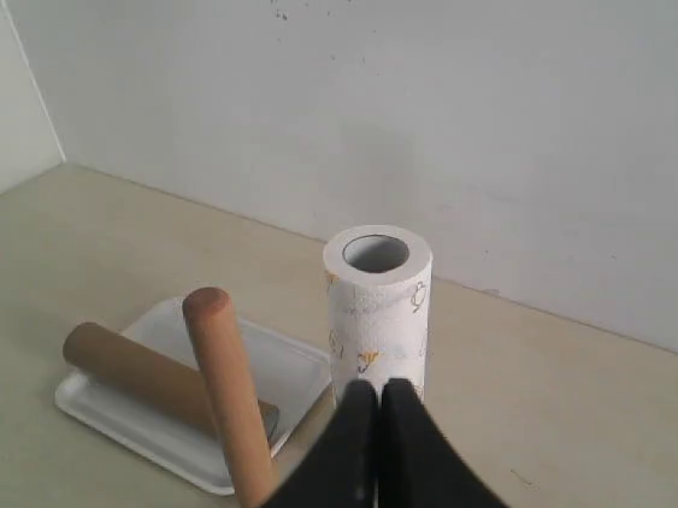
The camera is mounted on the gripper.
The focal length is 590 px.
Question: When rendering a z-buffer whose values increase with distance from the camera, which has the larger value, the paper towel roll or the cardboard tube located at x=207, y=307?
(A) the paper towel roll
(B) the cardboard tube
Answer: (A) the paper towel roll

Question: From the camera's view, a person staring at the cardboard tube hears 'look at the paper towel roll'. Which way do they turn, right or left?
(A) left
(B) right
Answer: (B) right

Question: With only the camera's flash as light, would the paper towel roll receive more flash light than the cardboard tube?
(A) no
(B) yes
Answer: (A) no

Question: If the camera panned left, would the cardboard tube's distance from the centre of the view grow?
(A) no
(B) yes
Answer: (A) no

